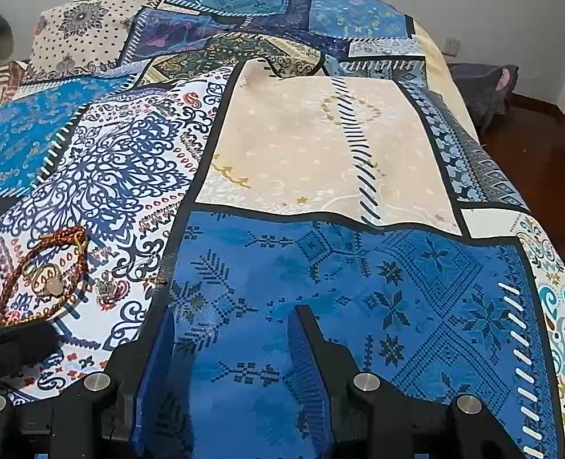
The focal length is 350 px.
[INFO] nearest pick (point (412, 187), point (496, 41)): point (412, 187)
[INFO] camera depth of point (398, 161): 23.7 cm
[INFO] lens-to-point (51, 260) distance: 15.8 cm
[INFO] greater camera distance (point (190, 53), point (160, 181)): point (190, 53)
